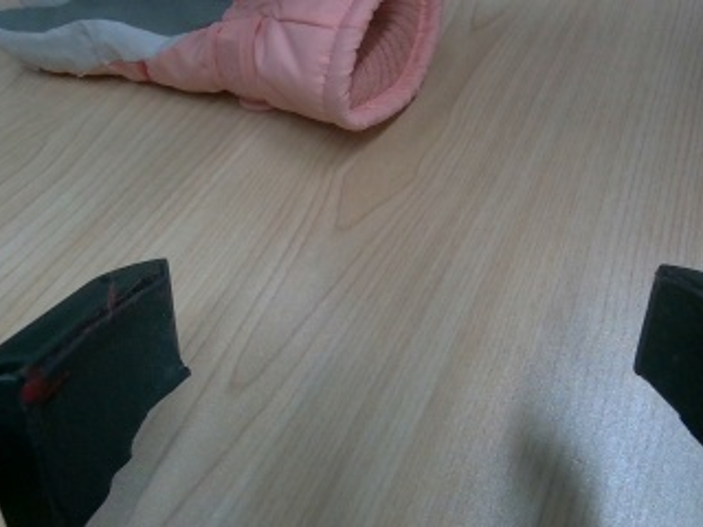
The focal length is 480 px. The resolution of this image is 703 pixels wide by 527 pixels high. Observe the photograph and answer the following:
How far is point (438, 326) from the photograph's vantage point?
0.131 m

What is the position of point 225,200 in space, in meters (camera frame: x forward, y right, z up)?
(0.165, -0.043, 0.022)

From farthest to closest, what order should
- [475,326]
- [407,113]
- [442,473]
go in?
[407,113]
[475,326]
[442,473]

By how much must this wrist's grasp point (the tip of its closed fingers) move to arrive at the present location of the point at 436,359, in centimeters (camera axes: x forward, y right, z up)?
(1.3, 1.0, -1.8)

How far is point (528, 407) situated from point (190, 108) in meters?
0.169

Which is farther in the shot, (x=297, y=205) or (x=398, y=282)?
(x=297, y=205)

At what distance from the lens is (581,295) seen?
5.25 inches

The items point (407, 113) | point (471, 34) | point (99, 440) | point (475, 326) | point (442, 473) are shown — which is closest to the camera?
point (99, 440)

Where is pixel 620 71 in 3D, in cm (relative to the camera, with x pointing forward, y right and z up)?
(19.1, 11.0, 7.8)

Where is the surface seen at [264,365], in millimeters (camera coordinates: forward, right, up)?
(129, -23, -27)

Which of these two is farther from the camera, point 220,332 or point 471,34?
point 471,34

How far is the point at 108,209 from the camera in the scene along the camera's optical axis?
0.168m

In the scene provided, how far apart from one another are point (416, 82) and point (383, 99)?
2.0 cm

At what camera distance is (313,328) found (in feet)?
0.440

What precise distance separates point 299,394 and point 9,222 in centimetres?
12.4

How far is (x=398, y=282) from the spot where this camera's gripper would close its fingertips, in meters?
0.028

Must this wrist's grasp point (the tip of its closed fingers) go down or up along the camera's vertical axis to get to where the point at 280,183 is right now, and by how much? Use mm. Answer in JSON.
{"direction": "up", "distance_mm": 36}

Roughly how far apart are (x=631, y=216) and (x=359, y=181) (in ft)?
0.291

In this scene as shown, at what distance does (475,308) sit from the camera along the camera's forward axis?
0.134 meters

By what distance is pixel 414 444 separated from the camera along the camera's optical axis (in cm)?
11.4

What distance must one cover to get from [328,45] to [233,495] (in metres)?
0.130

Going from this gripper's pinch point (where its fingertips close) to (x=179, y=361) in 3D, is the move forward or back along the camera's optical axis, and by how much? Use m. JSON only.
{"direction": "back", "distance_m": 0.019}

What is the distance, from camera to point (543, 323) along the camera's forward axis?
0.424 ft

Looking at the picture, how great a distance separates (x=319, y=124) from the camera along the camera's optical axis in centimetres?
18.6

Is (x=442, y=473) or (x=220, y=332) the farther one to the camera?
(x=220, y=332)

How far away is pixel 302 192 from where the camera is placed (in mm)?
165

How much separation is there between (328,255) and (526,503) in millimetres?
84
